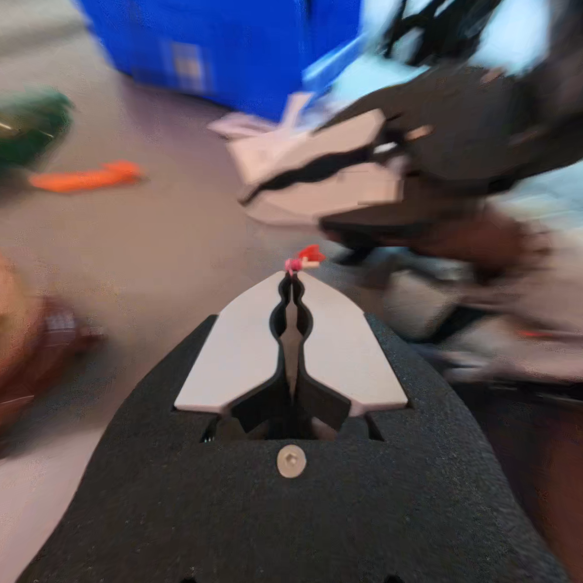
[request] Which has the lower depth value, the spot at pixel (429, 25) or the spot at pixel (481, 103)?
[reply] spot at pixel (481, 103)
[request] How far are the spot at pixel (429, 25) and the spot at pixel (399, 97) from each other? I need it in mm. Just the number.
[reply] 1950
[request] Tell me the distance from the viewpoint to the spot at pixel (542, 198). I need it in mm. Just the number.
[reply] 1330
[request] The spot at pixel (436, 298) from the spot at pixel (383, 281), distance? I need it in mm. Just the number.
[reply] 40
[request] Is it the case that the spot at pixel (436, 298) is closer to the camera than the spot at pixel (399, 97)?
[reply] no
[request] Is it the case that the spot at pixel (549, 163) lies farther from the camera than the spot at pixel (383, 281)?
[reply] no
